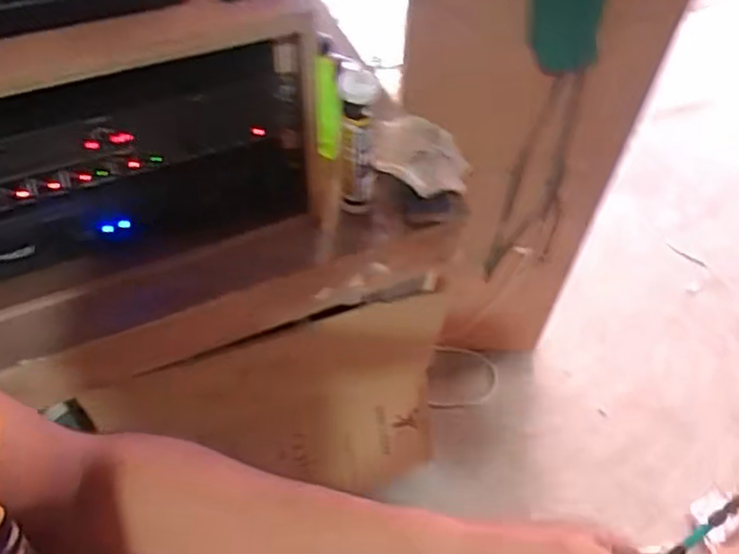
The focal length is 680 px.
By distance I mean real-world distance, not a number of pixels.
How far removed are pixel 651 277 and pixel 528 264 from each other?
0.775 meters

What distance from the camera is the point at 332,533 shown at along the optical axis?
0.374m

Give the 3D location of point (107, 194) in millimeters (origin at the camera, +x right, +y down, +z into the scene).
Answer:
(-312, -98, 834)

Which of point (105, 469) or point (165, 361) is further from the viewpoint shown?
point (165, 361)

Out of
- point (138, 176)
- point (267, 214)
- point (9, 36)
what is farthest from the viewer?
point (267, 214)

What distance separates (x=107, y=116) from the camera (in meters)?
0.723

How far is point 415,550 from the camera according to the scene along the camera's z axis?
1.150ft

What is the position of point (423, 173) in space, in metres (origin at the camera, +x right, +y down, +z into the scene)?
(0.079, -0.150, 0.987)

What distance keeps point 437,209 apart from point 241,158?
0.949ft

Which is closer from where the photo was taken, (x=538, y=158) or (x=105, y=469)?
(x=105, y=469)

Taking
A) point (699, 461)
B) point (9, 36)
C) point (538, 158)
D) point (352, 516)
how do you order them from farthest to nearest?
point (699, 461), point (538, 158), point (9, 36), point (352, 516)

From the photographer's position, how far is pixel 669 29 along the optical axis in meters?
1.040

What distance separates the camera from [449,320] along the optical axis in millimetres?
1710

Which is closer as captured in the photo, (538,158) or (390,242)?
(390,242)

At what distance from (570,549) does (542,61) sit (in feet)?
2.960

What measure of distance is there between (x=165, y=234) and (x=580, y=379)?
50.61 inches

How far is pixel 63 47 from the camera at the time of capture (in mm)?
662

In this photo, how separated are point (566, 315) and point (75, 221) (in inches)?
55.88

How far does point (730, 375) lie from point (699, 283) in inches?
12.15

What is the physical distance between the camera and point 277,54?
2.446ft

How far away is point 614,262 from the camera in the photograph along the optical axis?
200.3 cm

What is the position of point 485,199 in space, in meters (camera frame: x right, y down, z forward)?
(0.220, -0.147, 1.282)

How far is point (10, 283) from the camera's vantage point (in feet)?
2.811
